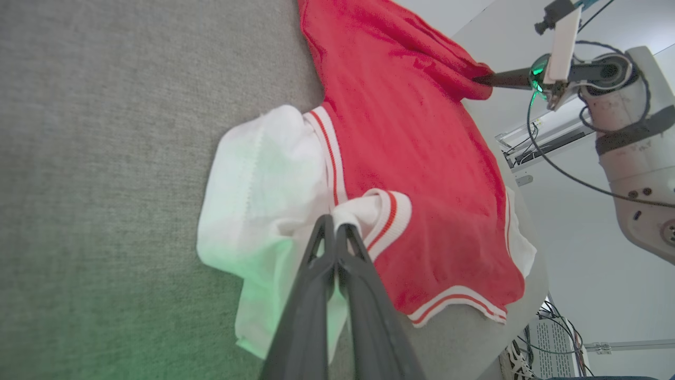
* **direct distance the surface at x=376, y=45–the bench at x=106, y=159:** 241 mm
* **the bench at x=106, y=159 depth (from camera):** 101 mm
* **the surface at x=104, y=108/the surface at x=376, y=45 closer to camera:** the surface at x=104, y=108
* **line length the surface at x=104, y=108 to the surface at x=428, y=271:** 200 mm
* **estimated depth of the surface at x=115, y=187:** 100 mm
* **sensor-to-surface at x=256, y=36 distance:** 176 mm
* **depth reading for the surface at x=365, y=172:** 171 mm
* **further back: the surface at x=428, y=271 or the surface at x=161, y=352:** the surface at x=428, y=271
